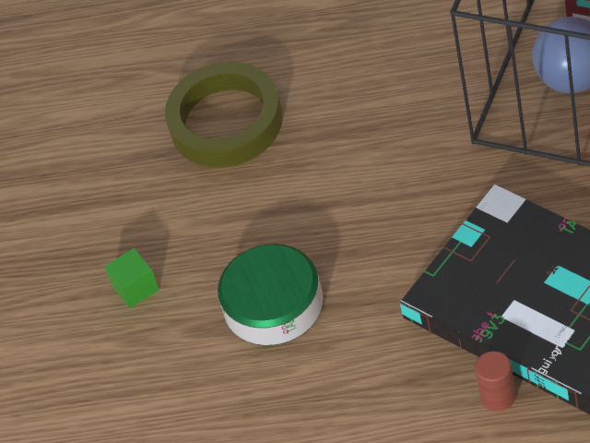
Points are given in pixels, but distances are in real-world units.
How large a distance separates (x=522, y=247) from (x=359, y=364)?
166mm

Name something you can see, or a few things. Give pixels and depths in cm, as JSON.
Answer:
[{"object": "cylinder", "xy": [495, 381], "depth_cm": 179.0}, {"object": "can", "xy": [270, 294], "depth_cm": 188.8}]

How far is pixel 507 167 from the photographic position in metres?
1.971

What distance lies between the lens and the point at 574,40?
1960mm

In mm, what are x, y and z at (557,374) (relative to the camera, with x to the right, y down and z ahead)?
(208, 121, 1810)

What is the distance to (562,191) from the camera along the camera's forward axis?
1946mm

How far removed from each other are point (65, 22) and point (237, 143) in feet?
0.844

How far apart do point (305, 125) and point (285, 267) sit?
18.4cm

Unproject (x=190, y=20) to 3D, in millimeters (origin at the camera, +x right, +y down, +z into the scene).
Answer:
(-98, -188, 2136)

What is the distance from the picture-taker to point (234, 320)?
1884 mm

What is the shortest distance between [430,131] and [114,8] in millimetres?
349

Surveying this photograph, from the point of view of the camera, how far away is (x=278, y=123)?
203.3 centimetres

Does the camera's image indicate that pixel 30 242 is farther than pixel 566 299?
Yes

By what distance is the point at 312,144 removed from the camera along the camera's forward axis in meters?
2.023

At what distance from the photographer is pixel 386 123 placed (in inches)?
79.65

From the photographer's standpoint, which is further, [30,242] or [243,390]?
[30,242]

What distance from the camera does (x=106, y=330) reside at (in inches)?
76.24
